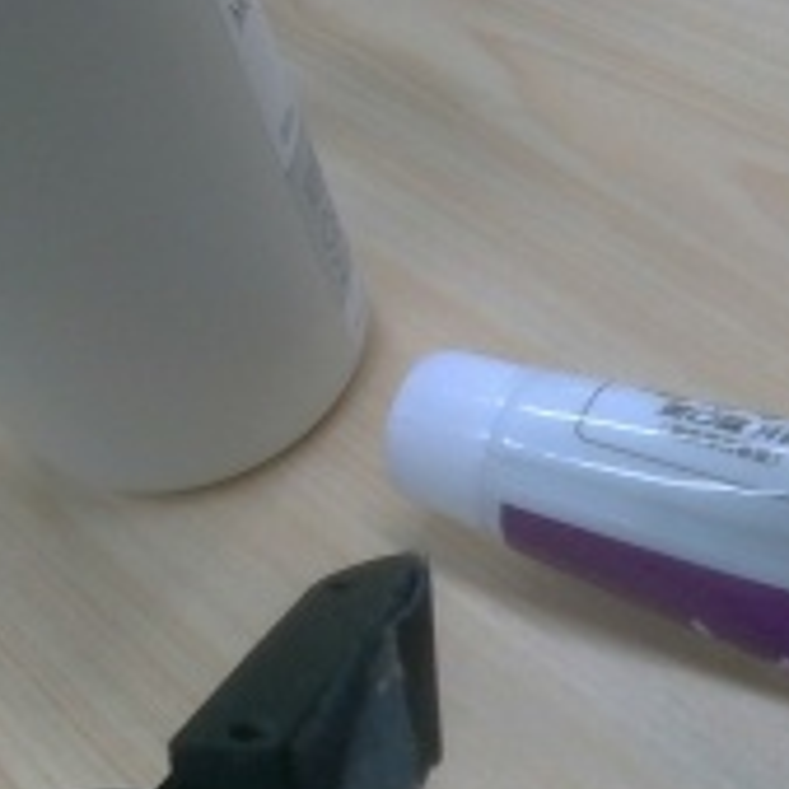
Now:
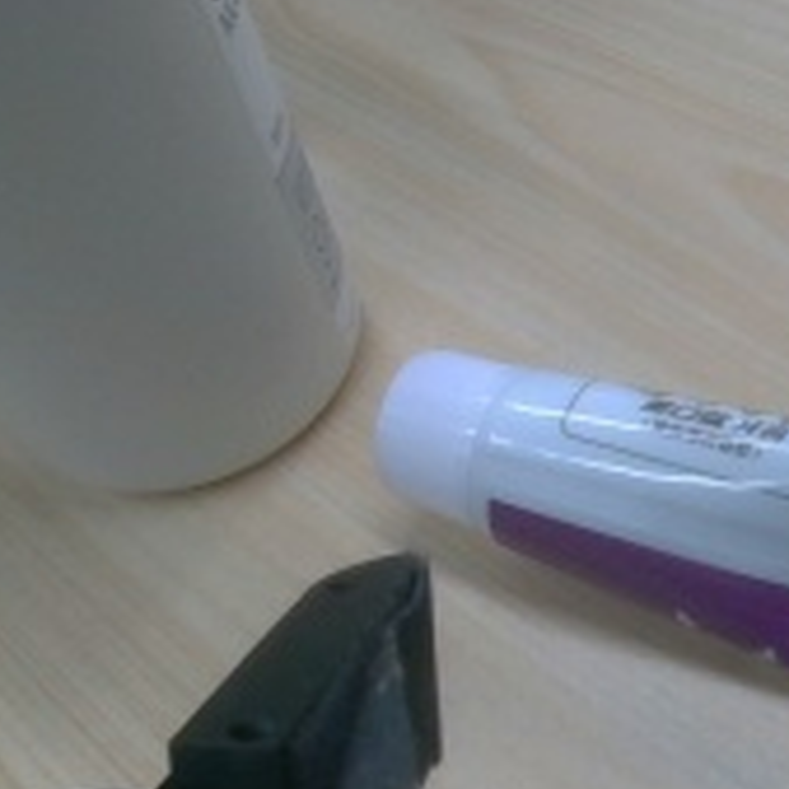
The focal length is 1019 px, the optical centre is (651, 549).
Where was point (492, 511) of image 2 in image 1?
[504, 515]
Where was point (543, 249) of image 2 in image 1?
[554, 247]
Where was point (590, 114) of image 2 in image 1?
[601, 109]
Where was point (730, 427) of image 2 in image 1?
[749, 432]
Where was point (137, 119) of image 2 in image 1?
[146, 112]
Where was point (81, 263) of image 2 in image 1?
[87, 260]
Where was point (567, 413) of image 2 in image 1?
[582, 417]
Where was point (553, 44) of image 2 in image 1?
[563, 38]
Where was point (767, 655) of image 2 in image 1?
[785, 665]
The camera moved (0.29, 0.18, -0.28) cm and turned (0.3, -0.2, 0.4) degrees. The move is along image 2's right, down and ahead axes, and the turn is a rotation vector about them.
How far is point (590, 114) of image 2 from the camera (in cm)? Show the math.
In image 1: (601, 109)
Lens distortion: small
With the camera's turn undone = (601, 109) rotated by (-0.3, 0.2, -0.4) degrees = (602, 116)
Disparity in x = 602 - 590 = 12 px
Pixels from centre = 602 - 651 = -49 px
Depth = (focal length * move right - pixels from centre * move ahead) / disparity = (1019 * 0.29 - (-49) * (-0.28)) / 12 = (295.51 - 13.72) / 12 = 281.79 / 12 = 23.5 cm
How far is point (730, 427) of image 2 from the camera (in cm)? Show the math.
In image 1: (749, 432)
Lens distortion: small
With the camera's turn undone = (749, 432) rotated by (-0.3, 0.2, -0.4) degrees = (752, 437)
Disparity in x = 752 - 730 = 22 px
Pixels from centre = 752 - 651 = 101 px
Depth = (focal length * move right - pixels from centre * move ahead) / disparity = (1019 * 0.29 - 101 * (-0.28)) / 22 = (295.51 - (-28.28)) / 22 = 323.79 / 22 = 14.7 cm
